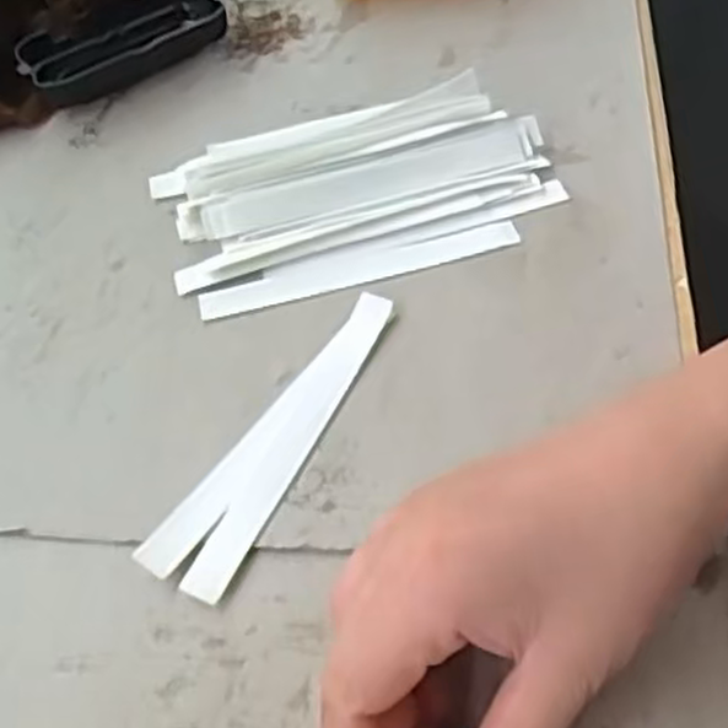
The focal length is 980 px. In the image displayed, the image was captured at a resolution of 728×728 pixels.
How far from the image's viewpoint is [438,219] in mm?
434

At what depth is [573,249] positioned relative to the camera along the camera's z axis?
41.8 cm

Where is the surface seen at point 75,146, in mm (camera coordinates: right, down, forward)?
(-148, -112, 499)

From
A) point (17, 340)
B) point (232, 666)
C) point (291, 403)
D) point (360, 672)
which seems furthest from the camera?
point (17, 340)

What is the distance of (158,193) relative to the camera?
1.528 feet

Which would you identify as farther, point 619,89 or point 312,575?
point 619,89

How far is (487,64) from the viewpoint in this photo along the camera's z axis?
511mm

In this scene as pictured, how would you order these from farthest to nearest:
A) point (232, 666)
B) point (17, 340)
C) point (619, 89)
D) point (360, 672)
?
1. point (619, 89)
2. point (17, 340)
3. point (232, 666)
4. point (360, 672)

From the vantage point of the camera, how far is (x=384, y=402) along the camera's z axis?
14.87 inches

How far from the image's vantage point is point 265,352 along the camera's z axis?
1.333 feet

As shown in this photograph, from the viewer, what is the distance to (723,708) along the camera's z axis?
29.6 centimetres

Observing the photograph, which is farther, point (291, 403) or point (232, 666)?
point (291, 403)

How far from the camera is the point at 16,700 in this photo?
1.061 feet

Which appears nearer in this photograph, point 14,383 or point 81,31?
point 14,383

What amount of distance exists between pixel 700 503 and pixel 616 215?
198 millimetres

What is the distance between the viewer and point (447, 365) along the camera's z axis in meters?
0.39

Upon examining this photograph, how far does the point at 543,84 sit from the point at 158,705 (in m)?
0.34

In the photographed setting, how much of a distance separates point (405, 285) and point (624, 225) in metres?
0.10

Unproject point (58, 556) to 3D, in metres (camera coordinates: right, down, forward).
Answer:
(-0.108, 0.067, 0.354)

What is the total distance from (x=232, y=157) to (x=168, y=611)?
217 mm

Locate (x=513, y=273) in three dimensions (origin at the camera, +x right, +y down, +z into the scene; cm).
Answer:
(6.4, -3.9, 41.2)

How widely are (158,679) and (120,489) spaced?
0.07 meters

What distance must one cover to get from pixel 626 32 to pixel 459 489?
1.084ft
